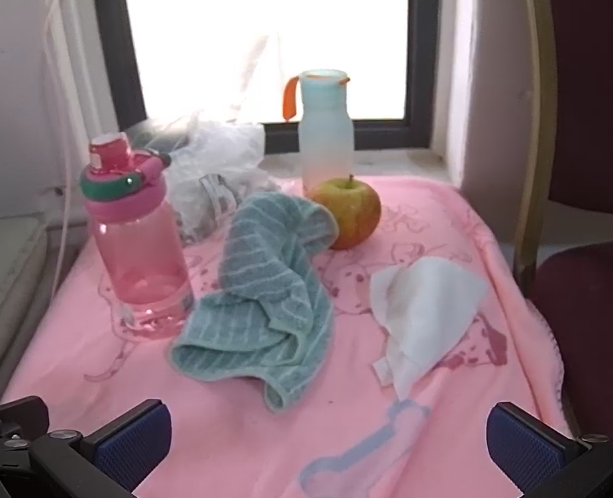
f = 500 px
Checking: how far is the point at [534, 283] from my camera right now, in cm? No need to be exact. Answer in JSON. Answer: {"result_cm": 50}
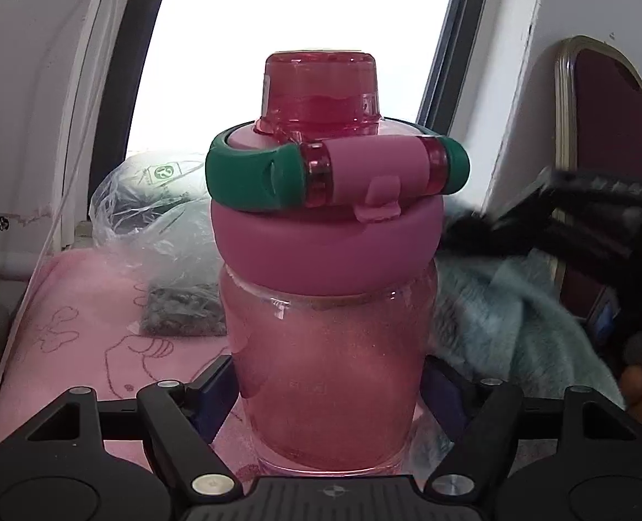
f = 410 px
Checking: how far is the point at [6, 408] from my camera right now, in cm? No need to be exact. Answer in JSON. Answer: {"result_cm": 18}
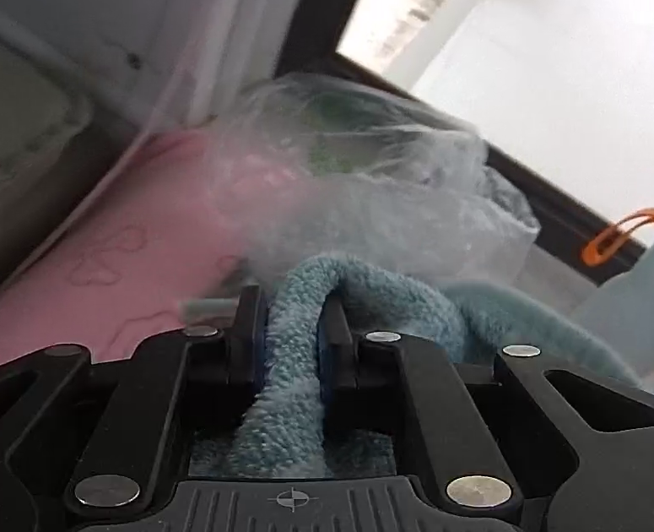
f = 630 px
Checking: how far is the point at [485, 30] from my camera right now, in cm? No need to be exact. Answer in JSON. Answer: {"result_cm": 48}
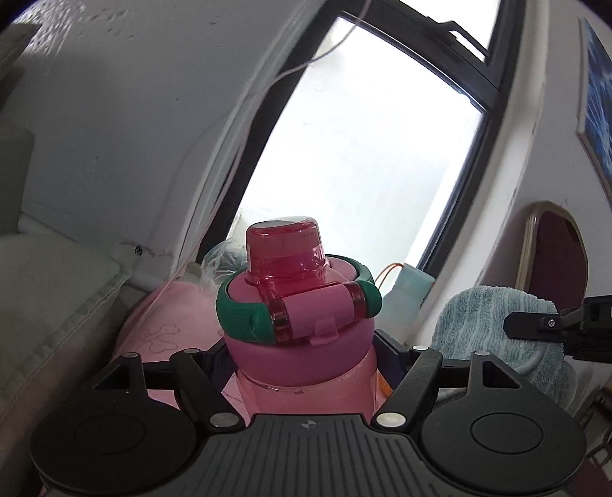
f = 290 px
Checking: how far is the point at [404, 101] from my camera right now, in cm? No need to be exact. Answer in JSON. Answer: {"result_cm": 53}
